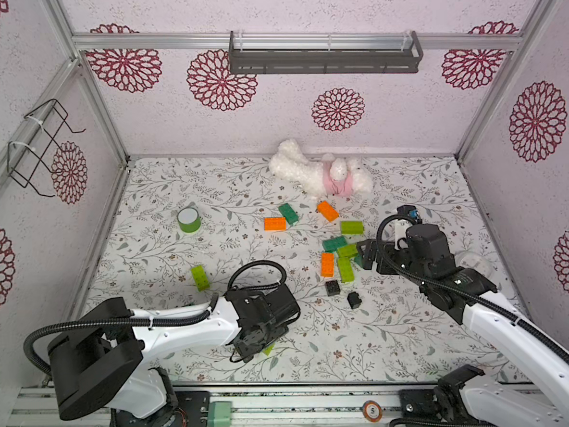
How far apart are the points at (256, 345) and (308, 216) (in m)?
0.453
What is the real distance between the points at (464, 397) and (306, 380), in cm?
31.8
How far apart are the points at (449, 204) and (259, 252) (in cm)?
60.9
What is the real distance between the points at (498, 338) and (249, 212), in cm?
71.5
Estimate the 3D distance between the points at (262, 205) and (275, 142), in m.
0.244
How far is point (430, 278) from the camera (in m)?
0.603
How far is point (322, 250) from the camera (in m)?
1.006
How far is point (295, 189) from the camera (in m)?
1.146
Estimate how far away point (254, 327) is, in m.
0.599
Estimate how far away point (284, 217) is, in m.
1.070
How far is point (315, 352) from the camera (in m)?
0.834
